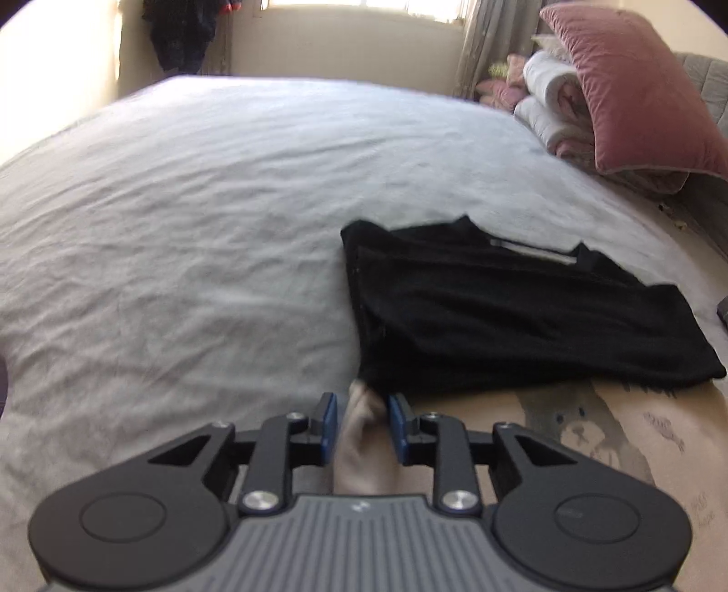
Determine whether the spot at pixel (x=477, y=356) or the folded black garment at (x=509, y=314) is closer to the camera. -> The spot at pixel (x=477, y=356)
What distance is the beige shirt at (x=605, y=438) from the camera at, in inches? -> 6.3 in
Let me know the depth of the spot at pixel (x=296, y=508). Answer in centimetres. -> 5.8 cm
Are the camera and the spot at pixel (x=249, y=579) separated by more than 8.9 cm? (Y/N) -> N
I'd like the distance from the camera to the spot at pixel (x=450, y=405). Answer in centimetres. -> 17.1 cm
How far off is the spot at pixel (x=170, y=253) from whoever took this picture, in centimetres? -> 24.0 cm
